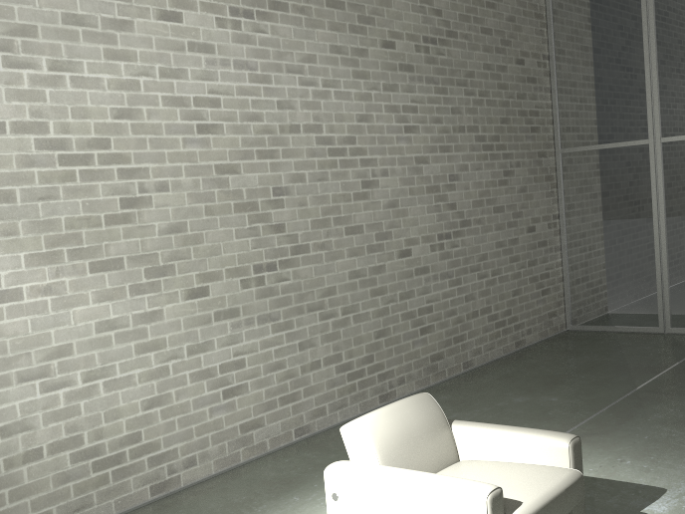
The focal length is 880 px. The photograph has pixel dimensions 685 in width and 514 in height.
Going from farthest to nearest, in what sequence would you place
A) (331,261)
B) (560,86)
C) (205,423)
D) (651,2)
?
(560,86) → (651,2) → (331,261) → (205,423)

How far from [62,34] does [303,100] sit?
2.09 m

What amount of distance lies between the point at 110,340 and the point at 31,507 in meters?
1.02

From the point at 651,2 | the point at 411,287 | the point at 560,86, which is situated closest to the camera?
the point at 411,287

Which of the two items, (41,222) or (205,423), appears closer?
(41,222)

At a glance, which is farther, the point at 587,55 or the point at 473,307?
the point at 587,55

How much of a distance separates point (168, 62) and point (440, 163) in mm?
3251

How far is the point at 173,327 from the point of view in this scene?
546 centimetres

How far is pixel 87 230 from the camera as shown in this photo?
4.96m

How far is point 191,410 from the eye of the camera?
5.56m

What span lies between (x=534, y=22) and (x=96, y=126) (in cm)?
603

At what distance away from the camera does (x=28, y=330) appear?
4641 mm

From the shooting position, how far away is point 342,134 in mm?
6904

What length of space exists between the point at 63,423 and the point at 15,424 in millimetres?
301

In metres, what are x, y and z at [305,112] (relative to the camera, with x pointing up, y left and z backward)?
(1.07, 0.28, -6.54)

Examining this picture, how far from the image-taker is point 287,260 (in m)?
6.34

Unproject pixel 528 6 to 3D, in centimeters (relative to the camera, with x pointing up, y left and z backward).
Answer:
(265, -196, -953)

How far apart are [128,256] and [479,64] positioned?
15.5ft

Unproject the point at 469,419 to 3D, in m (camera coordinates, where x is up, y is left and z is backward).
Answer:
(-1.21, -0.94, -6.63)

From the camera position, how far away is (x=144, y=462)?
5248 mm

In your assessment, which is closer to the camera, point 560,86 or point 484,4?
point 484,4

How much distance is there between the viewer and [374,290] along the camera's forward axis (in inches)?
283

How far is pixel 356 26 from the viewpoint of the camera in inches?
279
